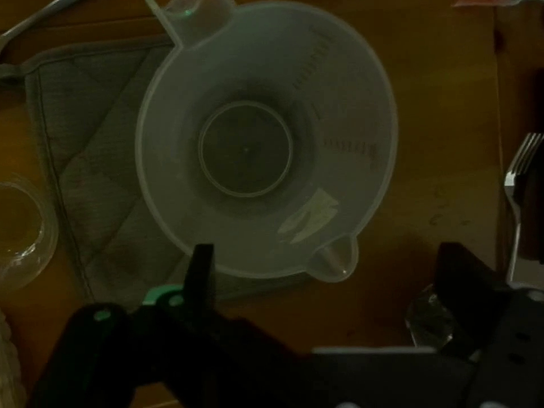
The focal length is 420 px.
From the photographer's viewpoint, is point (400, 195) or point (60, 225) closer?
point (60, 225)

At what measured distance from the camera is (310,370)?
8.1 cm

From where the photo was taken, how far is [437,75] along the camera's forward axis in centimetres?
35.5

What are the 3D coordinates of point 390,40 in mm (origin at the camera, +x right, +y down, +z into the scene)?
(95, -132, 342)

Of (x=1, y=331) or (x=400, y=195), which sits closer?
(x=1, y=331)

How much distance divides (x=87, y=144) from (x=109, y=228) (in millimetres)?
64

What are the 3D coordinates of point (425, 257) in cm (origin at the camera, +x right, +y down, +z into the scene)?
(13.6, 4.8, 37.9)

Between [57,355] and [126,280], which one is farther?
[126,280]

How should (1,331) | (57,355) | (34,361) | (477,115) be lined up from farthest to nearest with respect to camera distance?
1. (477,115)
2. (34,361)
3. (1,331)
4. (57,355)

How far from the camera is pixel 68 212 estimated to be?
12.00 inches

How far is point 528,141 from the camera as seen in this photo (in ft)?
1.210

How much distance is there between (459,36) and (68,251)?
0.359m

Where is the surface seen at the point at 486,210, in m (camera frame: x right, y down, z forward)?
(0.191, 0.006, 0.384)

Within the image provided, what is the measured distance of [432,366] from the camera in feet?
0.307

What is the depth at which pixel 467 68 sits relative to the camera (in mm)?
360

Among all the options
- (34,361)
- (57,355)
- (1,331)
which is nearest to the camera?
(57,355)

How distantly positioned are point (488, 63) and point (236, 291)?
28.6 centimetres

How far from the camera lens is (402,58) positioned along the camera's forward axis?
0.346 metres

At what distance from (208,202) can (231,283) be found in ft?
0.261

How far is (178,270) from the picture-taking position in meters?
0.328

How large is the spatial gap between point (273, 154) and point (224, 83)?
0.228 feet

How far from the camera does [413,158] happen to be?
0.362m

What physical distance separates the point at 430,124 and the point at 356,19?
0.107m
